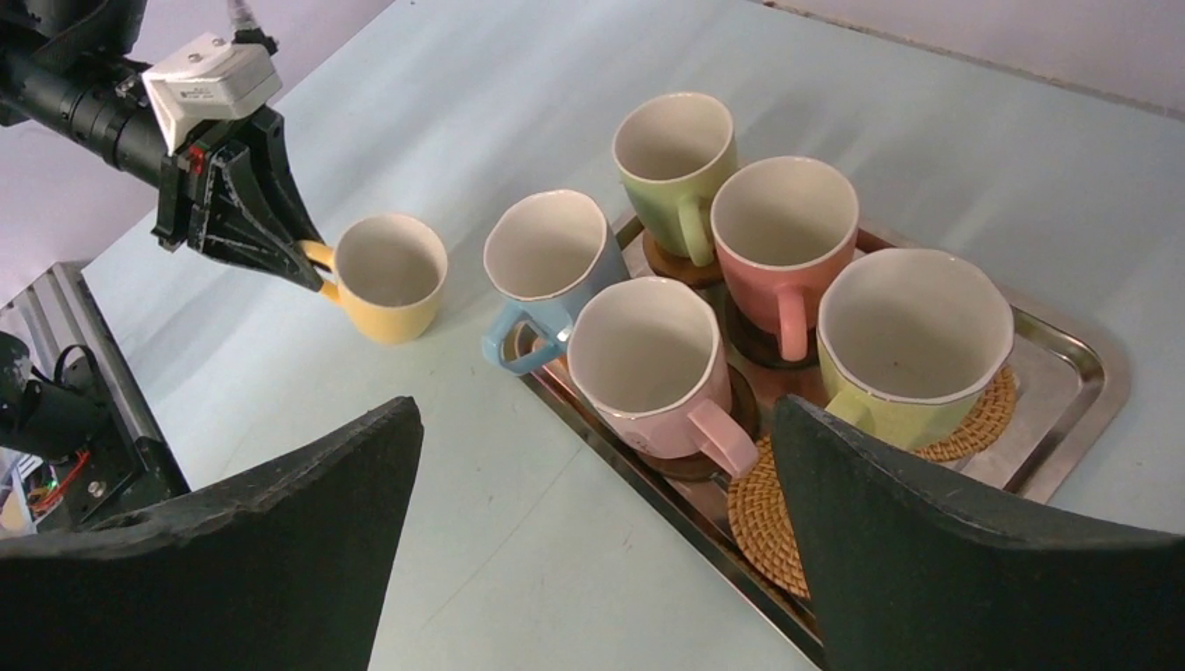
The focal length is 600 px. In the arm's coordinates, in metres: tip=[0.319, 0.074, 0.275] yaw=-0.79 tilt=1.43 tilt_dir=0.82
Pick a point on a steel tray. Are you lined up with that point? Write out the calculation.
Steel tray: at (1068, 362)
Where the gripper would land if lowered vertically: (712, 577)
Error right in the picture ~ 0.228 m
Error up in the picture ~ 0.112 m
Picture right, in the arm's axes = (cos(yaw), sin(yaw)) = (cos(-0.79), sin(-0.79)) = (0.704, -0.710)
Picture up, in the arm's axes = (-sin(yaw), cos(yaw)) = (0.710, 0.704)
Move = error right * picture right + error up * picture up = 0.228 * (0.704, -0.710) + 0.112 * (0.710, 0.704) = (0.240, -0.083) m
Goal = tip + move = (0.319, 0.074) + (0.240, -0.083) = (0.559, -0.009) m
Distance to move = sqrt(0.240**2 + (-0.083)**2) = 0.254 m
Lined up (within 0.02 m)? 0.254 >= 0.02, so no
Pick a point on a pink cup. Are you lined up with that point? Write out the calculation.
Pink cup: at (787, 203)
Where the gripper would land if lowered vertically: (712, 577)
Error right in the picture ~ 0.075 m
Error up in the picture ~ 0.201 m
Picture right, in the arm's axes = (cos(yaw), sin(yaw)) = (cos(-0.79), sin(-0.79)) = (0.704, -0.710)
Picture up, in the arm's axes = (-sin(yaw), cos(yaw)) = (0.710, 0.704)
Move = error right * picture right + error up * picture up = 0.075 * (0.704, -0.710) + 0.201 * (0.710, 0.704) = (0.196, 0.088) m
Goal = tip + move = (0.319, 0.074) + (0.196, 0.088) = (0.515, 0.162) m
Distance to move = sqrt(0.196**2 + 0.088**2) = 0.215 m
Lined up (within 0.02 m)? 0.215 >= 0.02, so no
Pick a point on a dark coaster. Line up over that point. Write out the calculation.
Dark coaster: at (689, 469)
Where the gripper would land if lowered vertically: (712, 577)
Error right in the picture ~ -0.007 m
Error up in the picture ~ 0.065 m
Picture right, in the arm's axes = (cos(yaw), sin(yaw)) = (cos(-0.79), sin(-0.79)) = (0.704, -0.710)
Picture up, in the arm's axes = (-sin(yaw), cos(yaw)) = (0.710, 0.704)
Move = error right * picture right + error up * picture up = -0.007 * (0.704, -0.710) + 0.065 * (0.710, 0.704) = (0.041, 0.051) m
Goal = tip + move = (0.319, 0.074) + (0.041, 0.051) = (0.360, 0.125) m
Distance to move = sqrt(0.041**2 + 0.051**2) = 0.065 m
Lined up before the move (within 0.02 m)? 0.065 >= 0.02, so no
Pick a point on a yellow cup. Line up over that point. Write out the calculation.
Yellow cup: at (389, 259)
Where the gripper would land if lowered vertically: (712, 577)
Error right in the picture ~ -0.218 m
Error up in the picture ~ 0.229 m
Picture right, in the arm's axes = (cos(yaw), sin(yaw)) = (cos(-0.79), sin(-0.79)) = (0.704, -0.710)
Picture up, in the arm's axes = (-sin(yaw), cos(yaw)) = (0.710, 0.704)
Move = error right * picture right + error up * picture up = -0.218 * (0.704, -0.710) + 0.229 * (0.710, 0.704) = (0.009, 0.316) m
Goal = tip + move = (0.319, 0.074) + (0.009, 0.316) = (0.328, 0.390) m
Distance to move = sqrt(0.009**2 + 0.316**2) = 0.316 m
Lined up before the move (within 0.02 m)? 0.316 >= 0.02, so no
